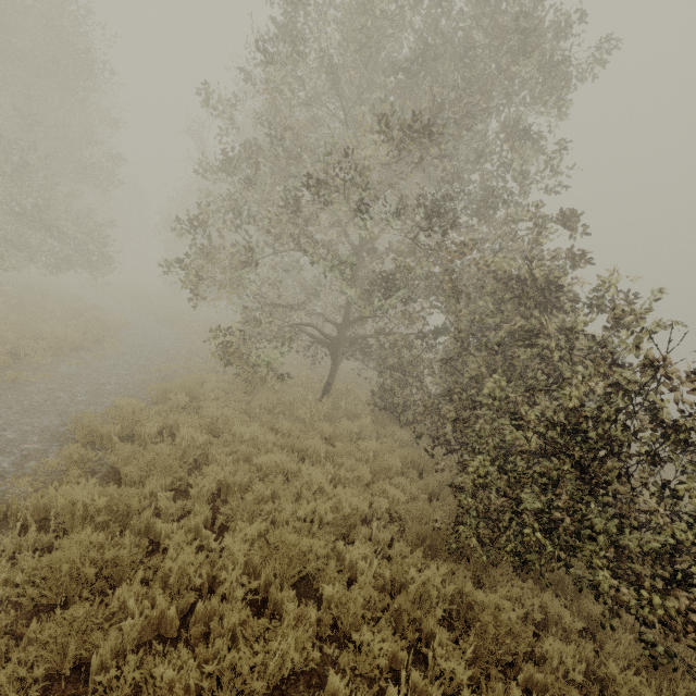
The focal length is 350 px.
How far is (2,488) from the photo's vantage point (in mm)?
4934

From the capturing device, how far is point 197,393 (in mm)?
9117

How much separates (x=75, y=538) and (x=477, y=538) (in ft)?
17.1

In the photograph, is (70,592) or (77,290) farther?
(77,290)

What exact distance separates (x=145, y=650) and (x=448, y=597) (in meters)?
3.42

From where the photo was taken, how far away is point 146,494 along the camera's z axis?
16.9ft

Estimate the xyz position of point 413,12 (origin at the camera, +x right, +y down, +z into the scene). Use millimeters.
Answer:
(1409, -7185, 7453)

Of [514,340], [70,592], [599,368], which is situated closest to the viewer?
[70,592]

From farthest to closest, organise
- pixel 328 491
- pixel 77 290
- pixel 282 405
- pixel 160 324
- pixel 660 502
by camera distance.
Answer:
pixel 77 290 > pixel 160 324 > pixel 282 405 > pixel 328 491 > pixel 660 502

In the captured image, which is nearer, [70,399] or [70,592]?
[70,592]

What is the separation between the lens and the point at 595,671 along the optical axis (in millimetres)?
4102

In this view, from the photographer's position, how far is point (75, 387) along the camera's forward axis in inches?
346

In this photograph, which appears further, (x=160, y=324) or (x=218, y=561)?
(x=160, y=324)

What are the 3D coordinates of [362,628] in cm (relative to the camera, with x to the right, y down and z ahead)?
(16, 313, 389)

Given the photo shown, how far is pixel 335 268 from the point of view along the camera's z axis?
25.9 feet

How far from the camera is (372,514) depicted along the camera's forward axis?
6.54 metres

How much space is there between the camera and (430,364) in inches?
417

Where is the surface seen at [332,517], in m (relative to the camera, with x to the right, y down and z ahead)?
(-0.24, 2.63, 5.40)

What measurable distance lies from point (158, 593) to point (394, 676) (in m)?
2.64

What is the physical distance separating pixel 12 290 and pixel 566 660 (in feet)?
74.4

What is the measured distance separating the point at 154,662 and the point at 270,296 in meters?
11.0

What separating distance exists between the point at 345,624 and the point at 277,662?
1.09 m

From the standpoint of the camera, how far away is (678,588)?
3551mm
